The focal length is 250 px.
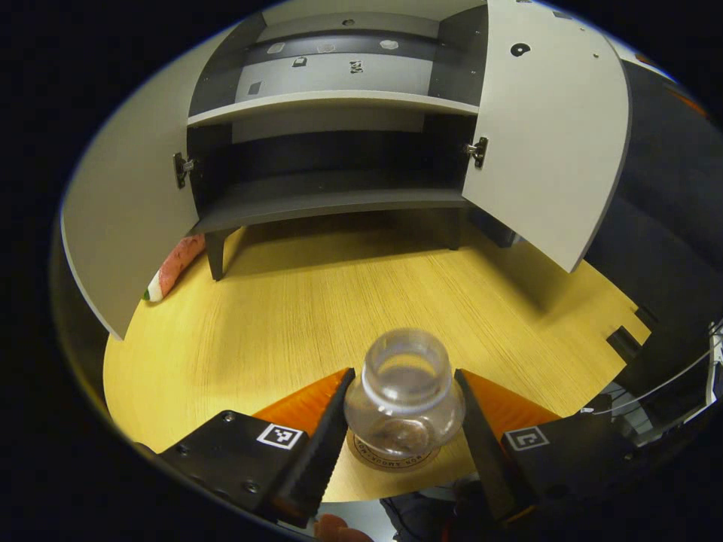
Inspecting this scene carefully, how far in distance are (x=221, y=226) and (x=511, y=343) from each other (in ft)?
1.402

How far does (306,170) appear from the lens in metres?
0.499

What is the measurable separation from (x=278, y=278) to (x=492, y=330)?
0.323 m

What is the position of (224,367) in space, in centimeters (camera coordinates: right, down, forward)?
(-17.1, 12.7, 23.5)

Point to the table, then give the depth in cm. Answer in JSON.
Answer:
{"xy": [288, 324], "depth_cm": 29.2}

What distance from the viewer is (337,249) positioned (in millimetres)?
428

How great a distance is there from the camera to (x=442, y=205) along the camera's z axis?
1.155ft

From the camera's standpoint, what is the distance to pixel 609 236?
38.4 centimetres

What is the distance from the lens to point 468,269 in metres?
0.377

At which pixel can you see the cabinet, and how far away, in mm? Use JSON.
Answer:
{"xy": [334, 199], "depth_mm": 342}

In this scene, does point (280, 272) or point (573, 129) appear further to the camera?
point (280, 272)

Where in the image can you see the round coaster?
(392, 464)

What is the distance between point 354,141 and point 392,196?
0.807 feet

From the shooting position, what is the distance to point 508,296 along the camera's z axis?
0.319 m

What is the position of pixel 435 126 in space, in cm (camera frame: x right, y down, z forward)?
(14.3, -36.2, 42.1)

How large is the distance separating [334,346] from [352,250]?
0.702ft

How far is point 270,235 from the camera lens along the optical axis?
1.582 feet

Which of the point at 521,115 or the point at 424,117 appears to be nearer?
the point at 521,115

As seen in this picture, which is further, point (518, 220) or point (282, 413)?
point (518, 220)

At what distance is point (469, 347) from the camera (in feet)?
0.819
